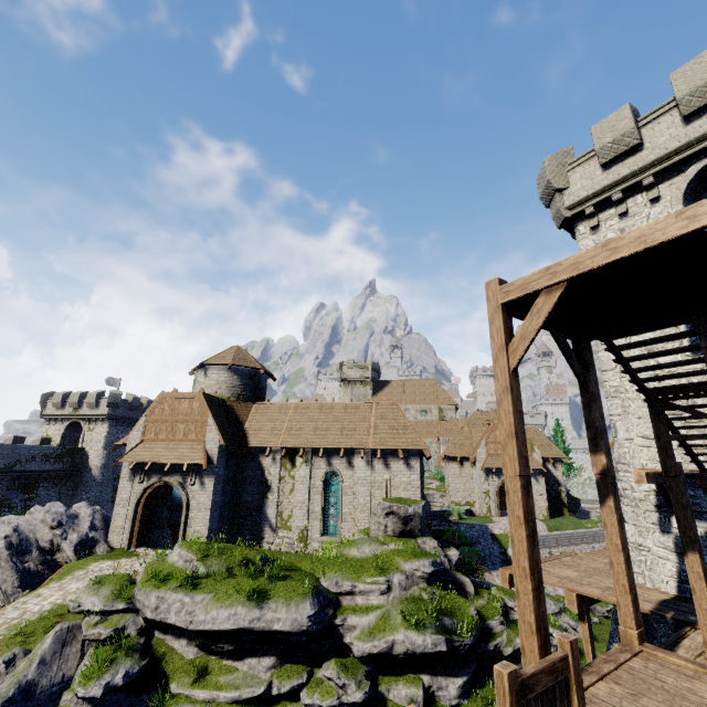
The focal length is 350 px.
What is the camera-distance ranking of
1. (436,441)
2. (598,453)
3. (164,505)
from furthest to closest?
(436,441), (164,505), (598,453)

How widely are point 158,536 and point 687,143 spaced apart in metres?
32.8

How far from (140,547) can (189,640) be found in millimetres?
9771

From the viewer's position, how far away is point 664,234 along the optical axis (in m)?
4.24

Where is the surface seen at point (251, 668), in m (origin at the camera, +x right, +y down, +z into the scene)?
(-3.75, 11.58, 12.98)

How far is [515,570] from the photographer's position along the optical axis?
16.4 feet

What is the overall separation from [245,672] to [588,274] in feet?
54.8

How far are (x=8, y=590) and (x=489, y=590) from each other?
81.0 ft

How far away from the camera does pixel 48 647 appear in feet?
41.2

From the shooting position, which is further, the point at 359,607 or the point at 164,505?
the point at 164,505

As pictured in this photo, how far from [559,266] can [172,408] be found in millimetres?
23211

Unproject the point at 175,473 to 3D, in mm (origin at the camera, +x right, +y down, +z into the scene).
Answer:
(-10732, 7210, 21266)

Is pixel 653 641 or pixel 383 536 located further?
pixel 383 536

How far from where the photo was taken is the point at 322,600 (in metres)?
13.8

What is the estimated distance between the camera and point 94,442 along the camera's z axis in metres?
43.1

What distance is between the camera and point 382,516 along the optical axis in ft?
58.4

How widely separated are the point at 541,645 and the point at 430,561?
42.8 feet

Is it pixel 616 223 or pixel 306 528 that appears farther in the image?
pixel 306 528

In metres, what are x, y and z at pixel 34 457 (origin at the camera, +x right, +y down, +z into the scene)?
(-33.78, 11.06, 37.47)

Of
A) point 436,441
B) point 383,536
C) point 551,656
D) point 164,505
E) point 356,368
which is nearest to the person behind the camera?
point 551,656

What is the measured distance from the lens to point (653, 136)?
13.1m

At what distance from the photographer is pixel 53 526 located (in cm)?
1950

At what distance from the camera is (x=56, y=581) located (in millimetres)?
17078
